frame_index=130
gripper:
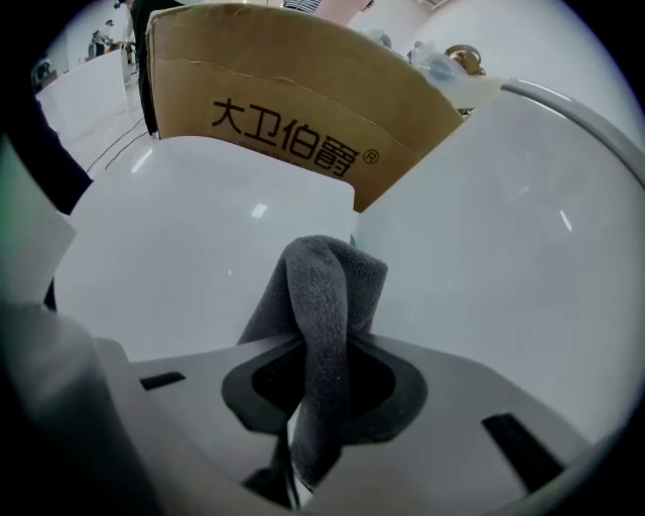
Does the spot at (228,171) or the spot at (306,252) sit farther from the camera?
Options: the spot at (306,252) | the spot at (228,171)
the spot at (228,171)
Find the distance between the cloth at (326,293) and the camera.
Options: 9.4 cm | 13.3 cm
9.4 cm
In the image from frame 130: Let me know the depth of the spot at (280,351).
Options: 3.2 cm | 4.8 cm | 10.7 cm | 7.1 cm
7.1 cm
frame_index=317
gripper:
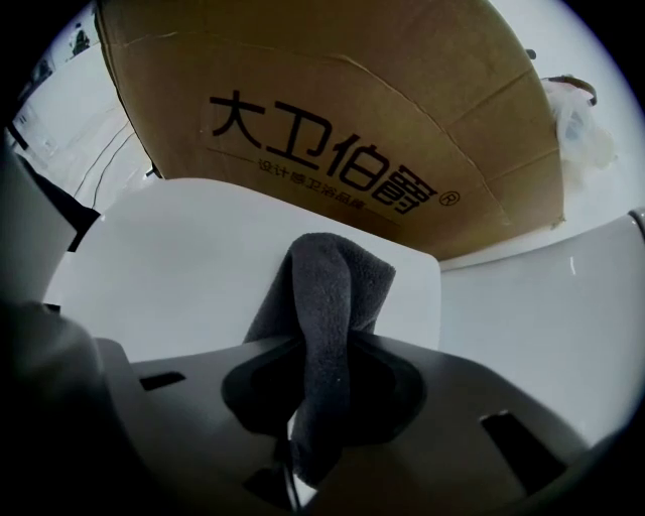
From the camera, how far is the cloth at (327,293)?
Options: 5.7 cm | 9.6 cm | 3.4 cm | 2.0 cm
9.6 cm
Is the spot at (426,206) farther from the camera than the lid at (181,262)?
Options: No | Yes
Yes
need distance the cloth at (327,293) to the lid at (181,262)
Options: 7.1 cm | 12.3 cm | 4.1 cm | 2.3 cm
12.3 cm
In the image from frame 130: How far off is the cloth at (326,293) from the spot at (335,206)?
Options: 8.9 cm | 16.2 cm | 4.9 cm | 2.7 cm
16.2 cm
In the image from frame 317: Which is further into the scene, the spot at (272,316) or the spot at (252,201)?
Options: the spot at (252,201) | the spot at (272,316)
the spot at (252,201)
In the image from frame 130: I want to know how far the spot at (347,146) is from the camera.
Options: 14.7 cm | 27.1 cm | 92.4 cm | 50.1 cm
27.1 cm
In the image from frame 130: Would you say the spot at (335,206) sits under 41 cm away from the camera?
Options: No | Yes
Yes
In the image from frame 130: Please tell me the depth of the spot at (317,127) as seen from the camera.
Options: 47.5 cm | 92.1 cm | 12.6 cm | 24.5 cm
24.5 cm
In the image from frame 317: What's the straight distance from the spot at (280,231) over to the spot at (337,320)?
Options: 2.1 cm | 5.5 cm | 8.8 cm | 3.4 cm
8.8 cm
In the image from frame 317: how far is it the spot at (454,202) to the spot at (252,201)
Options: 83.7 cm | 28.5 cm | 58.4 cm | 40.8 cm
28.5 cm
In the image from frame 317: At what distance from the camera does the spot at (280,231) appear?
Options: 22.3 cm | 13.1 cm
13.1 cm
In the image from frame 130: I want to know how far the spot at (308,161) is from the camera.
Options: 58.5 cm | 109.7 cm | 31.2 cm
31.2 cm
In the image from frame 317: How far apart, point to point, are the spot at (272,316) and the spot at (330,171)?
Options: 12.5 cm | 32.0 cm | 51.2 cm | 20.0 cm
20.0 cm
